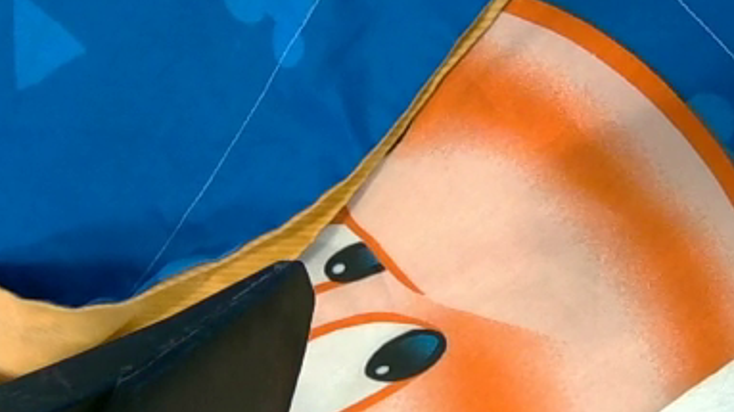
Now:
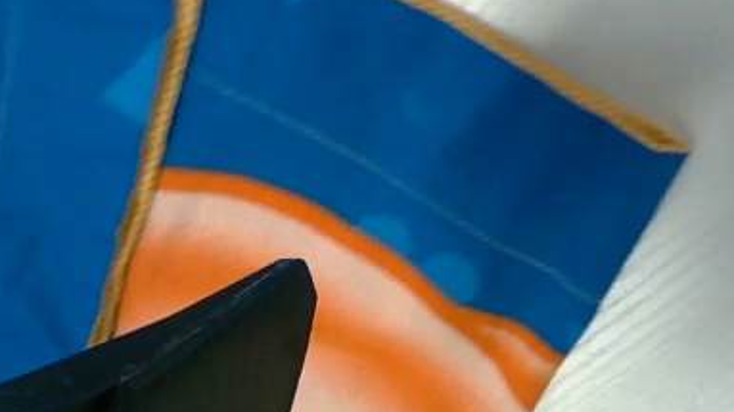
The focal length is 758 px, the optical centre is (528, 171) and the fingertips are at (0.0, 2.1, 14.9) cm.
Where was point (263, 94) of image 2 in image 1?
out of view
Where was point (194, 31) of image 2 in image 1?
out of view
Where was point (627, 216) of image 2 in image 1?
out of view
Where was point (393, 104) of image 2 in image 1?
out of view
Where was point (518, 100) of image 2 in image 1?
out of view
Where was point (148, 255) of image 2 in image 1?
[468, 72]
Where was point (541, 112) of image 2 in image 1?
out of view
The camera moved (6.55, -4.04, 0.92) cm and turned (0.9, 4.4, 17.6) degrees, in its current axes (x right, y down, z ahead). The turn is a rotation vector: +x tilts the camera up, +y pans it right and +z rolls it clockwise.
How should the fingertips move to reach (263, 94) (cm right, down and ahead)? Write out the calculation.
Match in image 1: out of view, so can't triangulate
Estimated depth: about 19.3 cm
Right of the camera = (x - centre x) * depth / focal length = (263 - 528) * 19.3 / 758 = -6.7 cm
Down from the camera = (y - centre y) * depth / focal length = (94 - 171) * 19.3 / 758 = -2.0 cm
From the fingertips = (right, down, depth) - fingertips = (-6.7, -2.0, 19.3) - (0.0, 2.1, 14.9) = (-6.7, -4.1, 4.4) cm
Between the fingers? no
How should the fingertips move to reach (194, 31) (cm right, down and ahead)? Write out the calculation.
Match in image 1: out of view, so can't triangulate
Estimated depth: about 19.1 cm
Right of the camera = (x - centre x) * depth / focal length = (194 - 528) * 19.1 / 758 = -8.4 cm
Down from the camera = (y - centre y) * depth / focal length = (31 - 171) * 19.1 / 758 = -3.5 cm
From the fingertips = (right, down, depth) - fingertips = (-8.4, -3.5, 19.1) - (0.0, 2.1, 14.9) = (-8.4, -5.6, 4.2) cm
Between the fingers? no
